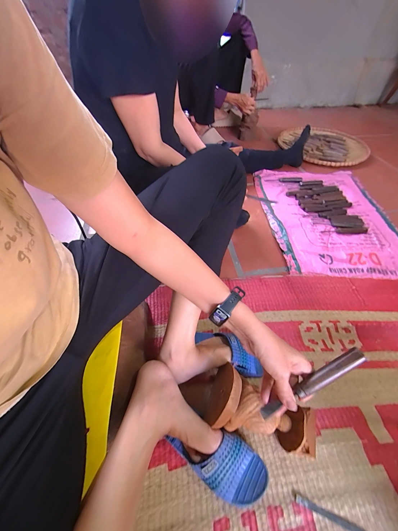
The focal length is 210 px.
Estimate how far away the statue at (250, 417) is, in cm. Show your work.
Edges: (209, 395), (316, 430)
Real span ≈ 21.1 cm
Span in the image = sqrt((316 - 209)^2 + (430 - 395)^2) = 113 px
Depth = focal length * real span / span in the image = 210 * 21.1 / 113 = 39.2 cm
